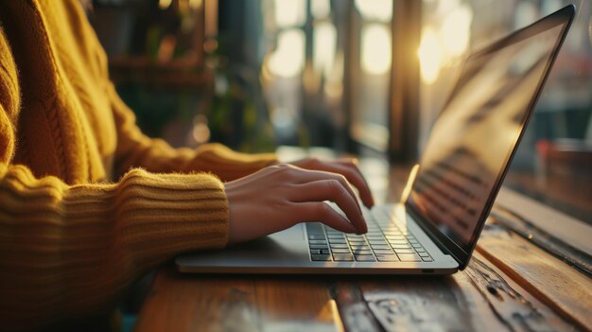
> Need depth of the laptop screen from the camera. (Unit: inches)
25.2 inches
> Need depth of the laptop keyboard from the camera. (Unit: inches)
23.5 inches
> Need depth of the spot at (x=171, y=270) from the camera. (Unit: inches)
21.8 inches
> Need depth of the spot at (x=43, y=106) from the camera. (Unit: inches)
26.2 inches
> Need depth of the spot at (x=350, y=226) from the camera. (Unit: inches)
23.4 inches
